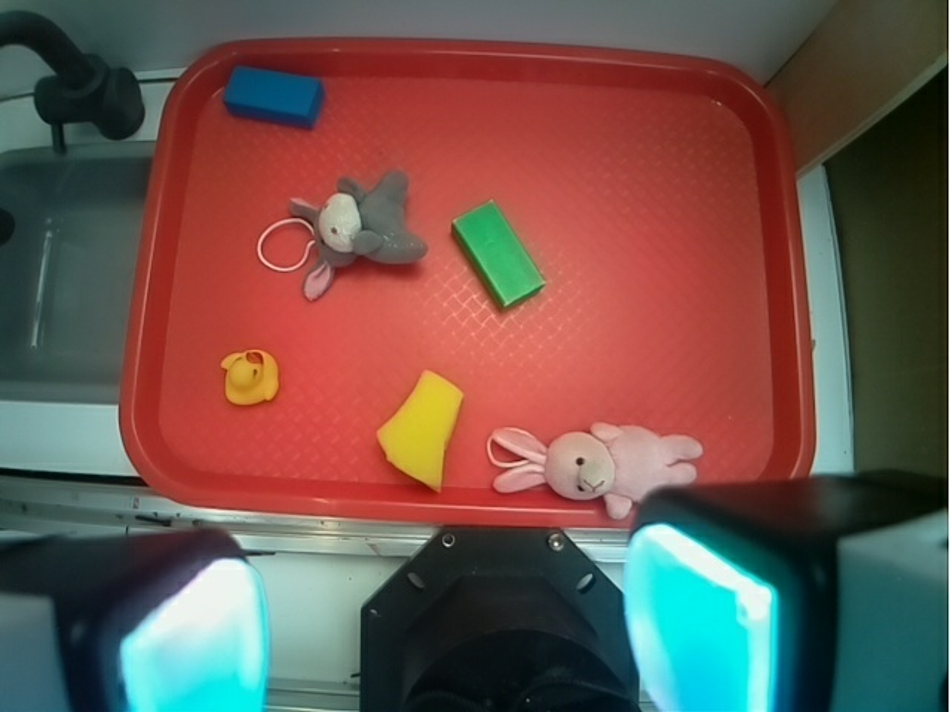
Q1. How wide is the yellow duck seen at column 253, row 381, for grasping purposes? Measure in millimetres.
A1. 29 millimeters

